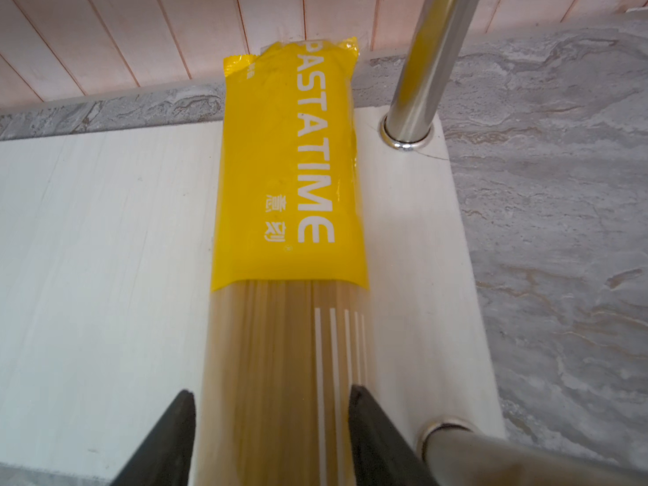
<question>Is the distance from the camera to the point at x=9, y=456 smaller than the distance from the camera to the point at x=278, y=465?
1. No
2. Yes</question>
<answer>1.</answer>
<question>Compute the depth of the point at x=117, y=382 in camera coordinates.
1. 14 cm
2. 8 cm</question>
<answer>1.</answer>
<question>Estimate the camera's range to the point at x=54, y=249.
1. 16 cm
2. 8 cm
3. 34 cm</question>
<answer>1.</answer>
